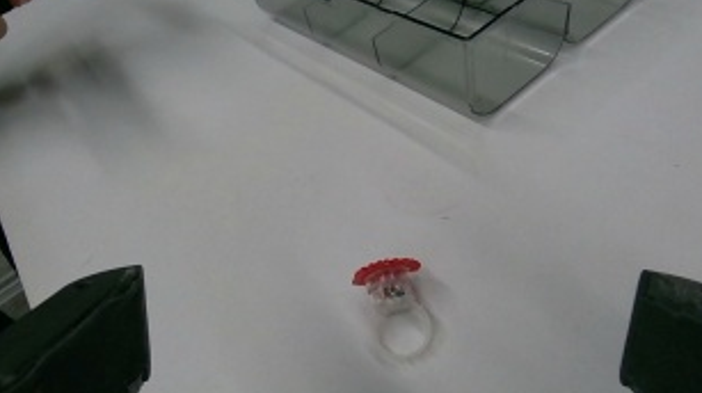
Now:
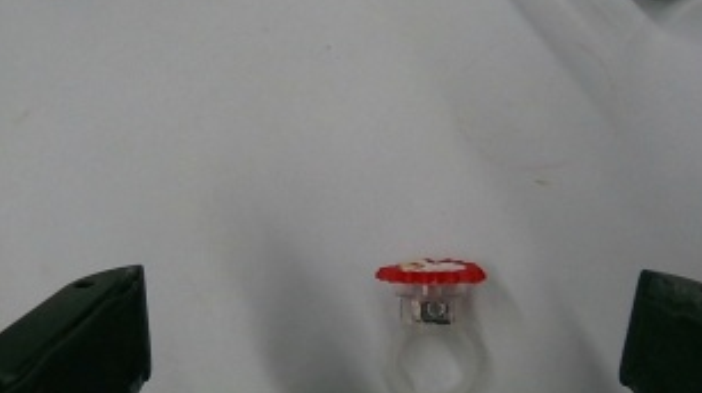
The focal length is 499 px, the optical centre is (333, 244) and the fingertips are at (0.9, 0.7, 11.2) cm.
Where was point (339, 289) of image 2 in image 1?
[328, 304]
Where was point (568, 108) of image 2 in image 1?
[450, 177]
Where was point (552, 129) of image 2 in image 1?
[443, 189]
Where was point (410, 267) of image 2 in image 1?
[371, 264]
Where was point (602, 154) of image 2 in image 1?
[477, 196]
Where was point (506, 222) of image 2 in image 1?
[429, 241]
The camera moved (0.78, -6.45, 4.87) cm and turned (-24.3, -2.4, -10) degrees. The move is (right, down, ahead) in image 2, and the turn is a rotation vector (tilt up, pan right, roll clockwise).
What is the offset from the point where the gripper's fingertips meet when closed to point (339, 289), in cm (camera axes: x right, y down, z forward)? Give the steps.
Match in image 1: (328, 304)
Lens distortion: small
Corrected for the turn = (328, 304) rotated by (24.3, 2.4, 10) degrees = (358, 88)
Shift in y = 88 − 289 = -201 px
Pixels from centre = 88 − 244 = -156 px
Depth = (focal length × move down − pixels from centre × move ahead) ÷ shift = (499 × (-6.45) − (-156) × 4.87) ÷ (-201) = (-3218.55 − (-759.72)) ÷ (-201) = -2458.83 ÷ (-201) = 12.2 cm
Right of the camera = (x − centre x) × depth ÷ focal length = (339 − 333) × 12.2 ÷ 499 = 0.1 cm
Down from the camera = (y − centre y) × depth ÷ focal length = (289 − 244) × 12.2 ÷ 499 = 1.1 cm
Offset = (right, down, depth) − fingertips = (0.1, 1.1, 12.2) − (0.9, 0.7, 11.2) = (-0.8, 0.4, 1.0) cm
Would the fingertips close on that exact spot? maybe
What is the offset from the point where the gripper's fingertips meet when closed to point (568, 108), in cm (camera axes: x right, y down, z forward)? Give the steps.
Match in image 1: (450, 177)
Lens distortion: small
Corrected for the turn = (450, 177) rotated by (24.3, 2.4, 10) degrees = (525, -39)
Shift in y = -39 − 108 = -147 px
Pixels from centre = -39 − 244 = -283 px
Depth = (focal length × move down − pixels from centre × move ahead) ÷ shift = (499 × (-6.45) − (-283) × 4.87) ÷ (-147) = (-3218.55 − (-1378.21)) ÷ (-147) = -1840.34 ÷ (-147) = 12.5 cm
Right of the camera = (x − centre x) × depth ÷ focal length = (568 − 333) × 12.5 ÷ 499 = 5.9 cm
Down from the camera = (y − centre y) × depth ÷ focal length = (108 − 244) × 12.5 ÷ 499 = -3.4 cm
Offset = (right, down, depth) − fingertips = (5.9, -3.4, 12.5) − (0.9, 0.7, 11.2) = (5.0, -4.1, 1.3) cm
Would the fingertips close on that exact spot? no
